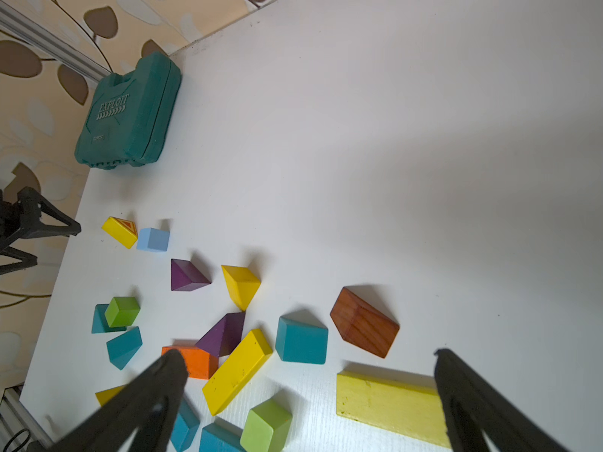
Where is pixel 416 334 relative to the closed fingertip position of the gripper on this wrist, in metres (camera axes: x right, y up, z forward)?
(0.092, -0.032, 0.109)

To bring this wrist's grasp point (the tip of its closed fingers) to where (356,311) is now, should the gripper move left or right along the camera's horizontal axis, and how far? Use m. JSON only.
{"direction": "right", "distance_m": 0.043}

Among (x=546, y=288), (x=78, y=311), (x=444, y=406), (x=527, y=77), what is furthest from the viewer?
(x=78, y=311)

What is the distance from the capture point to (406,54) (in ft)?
0.870

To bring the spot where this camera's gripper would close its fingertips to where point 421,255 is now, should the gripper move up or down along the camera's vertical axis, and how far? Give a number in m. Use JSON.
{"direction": "up", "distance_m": 0.026}

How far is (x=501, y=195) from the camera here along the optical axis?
197 mm

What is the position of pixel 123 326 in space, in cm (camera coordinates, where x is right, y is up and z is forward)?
(-27.2, -14.3, 39.3)

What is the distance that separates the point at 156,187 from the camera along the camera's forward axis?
44.7cm

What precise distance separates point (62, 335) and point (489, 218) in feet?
2.293

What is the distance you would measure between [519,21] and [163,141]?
517 mm

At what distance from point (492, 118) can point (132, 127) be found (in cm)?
51.1

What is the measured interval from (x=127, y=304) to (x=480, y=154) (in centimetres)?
47.9

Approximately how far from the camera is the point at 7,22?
1.787ft

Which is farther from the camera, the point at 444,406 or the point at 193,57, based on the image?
the point at 193,57

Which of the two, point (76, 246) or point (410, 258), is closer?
point (410, 258)

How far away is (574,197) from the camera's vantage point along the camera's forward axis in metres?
0.176

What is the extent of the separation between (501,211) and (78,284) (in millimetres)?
683

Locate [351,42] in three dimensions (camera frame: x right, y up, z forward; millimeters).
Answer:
(61, 209, 305)

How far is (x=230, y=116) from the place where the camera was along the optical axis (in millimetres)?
389

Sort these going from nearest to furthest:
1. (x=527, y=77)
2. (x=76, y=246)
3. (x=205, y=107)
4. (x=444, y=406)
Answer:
(x=444, y=406) < (x=527, y=77) < (x=205, y=107) < (x=76, y=246)

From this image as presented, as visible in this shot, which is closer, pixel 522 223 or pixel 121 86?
pixel 522 223

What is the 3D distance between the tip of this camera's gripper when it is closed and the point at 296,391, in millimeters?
179

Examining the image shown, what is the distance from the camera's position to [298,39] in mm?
353

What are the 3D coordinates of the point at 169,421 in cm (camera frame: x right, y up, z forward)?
(-4.6, -6.4, 9.0)

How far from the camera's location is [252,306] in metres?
0.291

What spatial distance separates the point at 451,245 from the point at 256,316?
0.205 m

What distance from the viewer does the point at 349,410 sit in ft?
0.675
